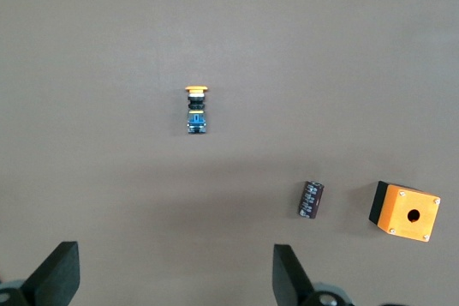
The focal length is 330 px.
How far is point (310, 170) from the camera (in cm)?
60.2
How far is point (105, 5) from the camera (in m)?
0.578
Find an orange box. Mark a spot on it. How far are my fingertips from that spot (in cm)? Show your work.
Where the fingertips would meet: at (178, 252), depth: about 16.4 cm
Orange box: at (402, 211), depth: about 54.5 cm
Forward = object depth - fingertip depth = 54.5 - 16.4 = 38.1 cm
Right of the fingertips: about 34.6 cm
Down from the fingertips: about 7.3 cm
Total distance = sqrt(forward^2 + right^2 + down^2) = sqrt(38.1^2 + 34.6^2 + 7.3^2) = 52.0 cm
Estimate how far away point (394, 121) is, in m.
0.593
